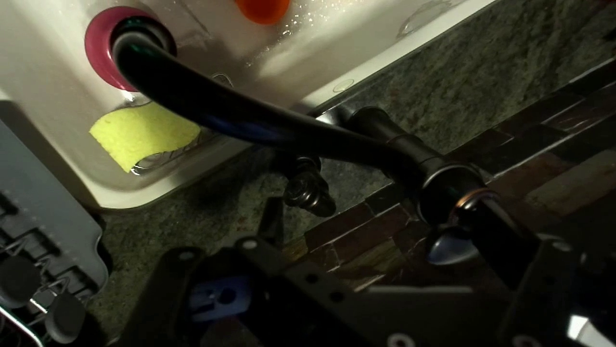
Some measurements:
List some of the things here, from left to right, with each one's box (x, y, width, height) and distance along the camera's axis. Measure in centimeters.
1. white sink: [0, 0, 494, 209]; 60.6 cm
2. gray dish rack: [0, 121, 109, 226]; 41.6 cm
3. yellow sponge: [90, 102, 110, 70]; 45.3 cm
4. black faucet: [111, 17, 428, 269]; 25.1 cm
5. gray dish rack: [120, 72, 113, 104]; 48.1 cm

